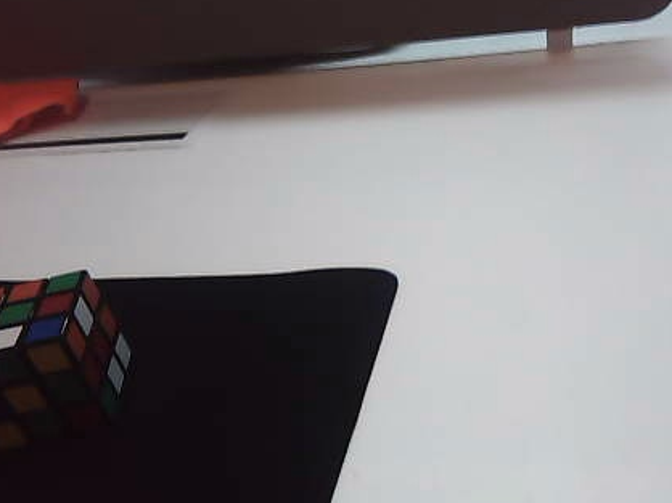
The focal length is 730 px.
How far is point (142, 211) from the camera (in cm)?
54.6
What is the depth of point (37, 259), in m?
0.51
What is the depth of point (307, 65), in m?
0.75
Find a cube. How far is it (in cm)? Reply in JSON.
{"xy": [36, 354], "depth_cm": 32.9}
